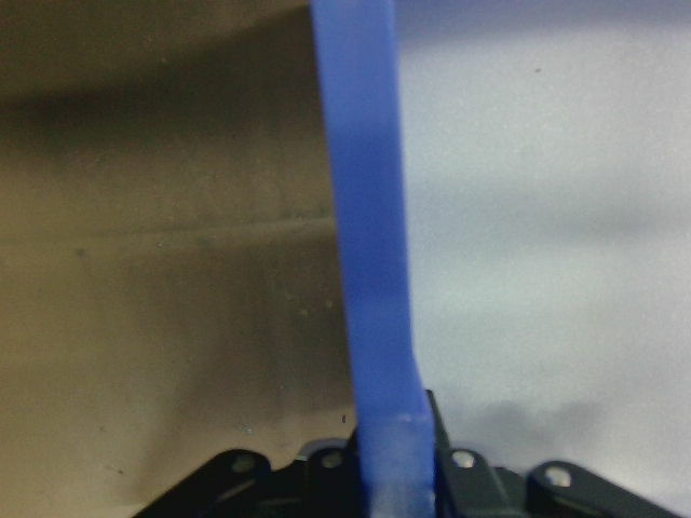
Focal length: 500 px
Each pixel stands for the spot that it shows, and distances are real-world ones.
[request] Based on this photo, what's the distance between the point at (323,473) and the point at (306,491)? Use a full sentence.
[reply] The distance from the point at (323,473) to the point at (306,491) is 0.8 cm.
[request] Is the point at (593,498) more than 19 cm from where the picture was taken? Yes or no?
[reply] No.
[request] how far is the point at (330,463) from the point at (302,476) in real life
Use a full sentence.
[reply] The point at (330,463) lies at a distance from the point at (302,476) of about 0.9 cm.
